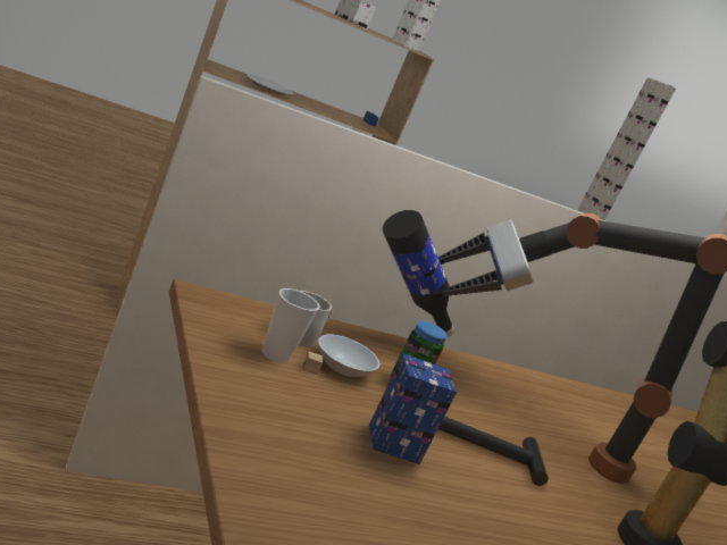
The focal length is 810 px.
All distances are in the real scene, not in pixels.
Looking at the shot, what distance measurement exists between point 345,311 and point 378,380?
1.953 ft

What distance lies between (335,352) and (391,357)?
0.148m

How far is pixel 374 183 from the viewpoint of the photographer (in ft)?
6.169

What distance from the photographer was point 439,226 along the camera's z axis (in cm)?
198.0

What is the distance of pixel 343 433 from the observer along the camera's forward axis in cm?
120.9

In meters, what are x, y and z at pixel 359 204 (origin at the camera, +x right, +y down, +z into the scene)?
(-0.009, -0.158, 1.893)

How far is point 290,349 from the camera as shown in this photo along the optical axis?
4.344ft

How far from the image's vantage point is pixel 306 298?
1.350m

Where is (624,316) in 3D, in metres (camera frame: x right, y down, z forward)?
(0.725, 0.122, 2.275)

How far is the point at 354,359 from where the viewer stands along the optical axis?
1.442 m

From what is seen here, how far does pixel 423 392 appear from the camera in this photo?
117.2 cm

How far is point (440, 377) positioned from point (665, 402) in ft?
1.466

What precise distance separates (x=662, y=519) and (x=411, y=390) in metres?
0.434

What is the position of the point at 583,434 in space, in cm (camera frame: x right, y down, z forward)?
(42.6, 31.4, 158.4)

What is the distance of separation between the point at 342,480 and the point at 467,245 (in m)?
0.630

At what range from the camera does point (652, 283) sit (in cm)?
225.2

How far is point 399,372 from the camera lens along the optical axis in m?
1.209

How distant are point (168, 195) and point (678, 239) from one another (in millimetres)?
1031
